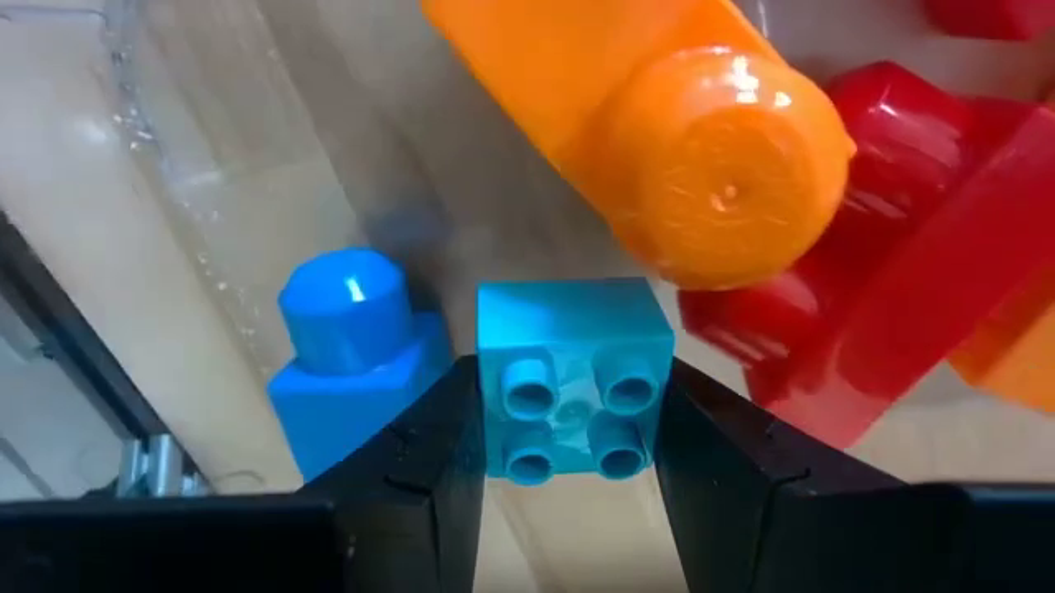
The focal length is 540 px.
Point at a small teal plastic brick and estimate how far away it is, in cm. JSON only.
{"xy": [572, 336], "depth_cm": 9.1}
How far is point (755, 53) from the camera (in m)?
0.065
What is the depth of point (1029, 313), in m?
0.085
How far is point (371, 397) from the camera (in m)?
0.111
